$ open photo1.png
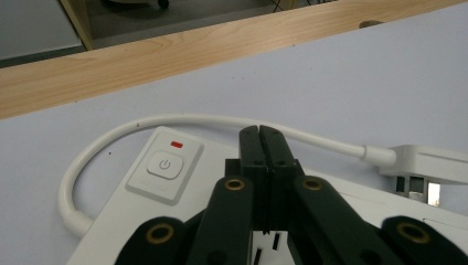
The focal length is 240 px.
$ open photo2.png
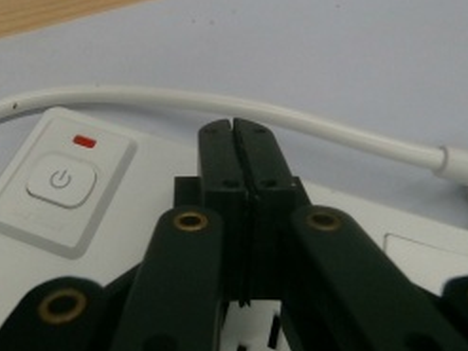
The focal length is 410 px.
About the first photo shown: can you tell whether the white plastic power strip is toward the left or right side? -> left
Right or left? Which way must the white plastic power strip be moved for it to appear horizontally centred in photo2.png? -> right
